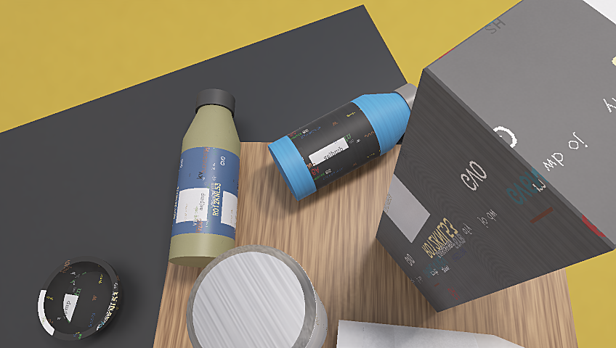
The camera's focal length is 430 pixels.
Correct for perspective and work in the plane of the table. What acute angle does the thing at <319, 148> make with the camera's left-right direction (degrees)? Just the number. 29
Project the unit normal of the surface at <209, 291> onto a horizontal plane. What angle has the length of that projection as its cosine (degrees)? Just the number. 90
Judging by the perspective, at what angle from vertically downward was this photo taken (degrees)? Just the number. 22
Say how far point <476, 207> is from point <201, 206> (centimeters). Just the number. 18.9
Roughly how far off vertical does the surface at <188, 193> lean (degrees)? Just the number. 72
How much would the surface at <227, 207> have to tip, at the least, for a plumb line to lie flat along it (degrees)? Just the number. 31
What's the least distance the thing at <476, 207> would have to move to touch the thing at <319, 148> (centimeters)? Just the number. 4.1
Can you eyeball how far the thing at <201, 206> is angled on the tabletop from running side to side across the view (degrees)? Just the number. 90
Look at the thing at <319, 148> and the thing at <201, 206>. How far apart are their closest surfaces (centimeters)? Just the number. 2.2
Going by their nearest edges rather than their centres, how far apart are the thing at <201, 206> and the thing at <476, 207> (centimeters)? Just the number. 9.8
